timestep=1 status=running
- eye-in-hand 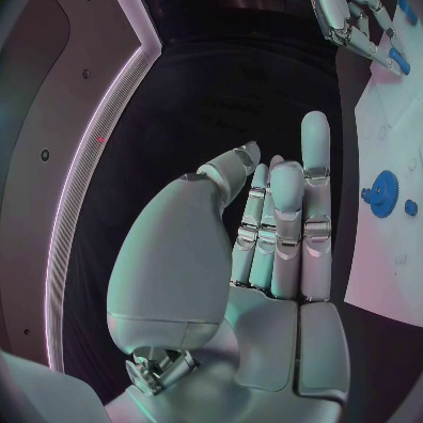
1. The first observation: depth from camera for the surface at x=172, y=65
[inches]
about 47.8 in
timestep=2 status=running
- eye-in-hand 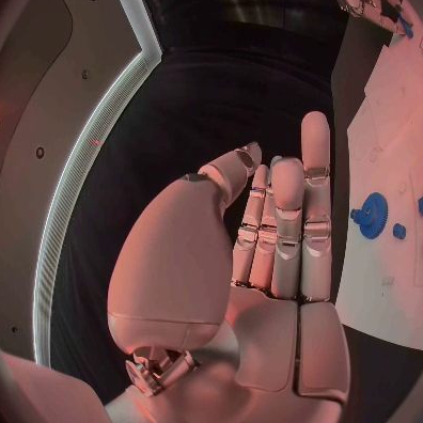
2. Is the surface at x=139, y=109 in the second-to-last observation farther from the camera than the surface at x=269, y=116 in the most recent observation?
yes
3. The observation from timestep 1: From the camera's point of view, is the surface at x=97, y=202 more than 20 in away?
yes
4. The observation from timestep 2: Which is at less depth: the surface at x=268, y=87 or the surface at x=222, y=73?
the surface at x=268, y=87
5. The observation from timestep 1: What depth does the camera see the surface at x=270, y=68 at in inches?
about 29.2 in
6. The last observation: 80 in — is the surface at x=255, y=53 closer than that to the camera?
yes
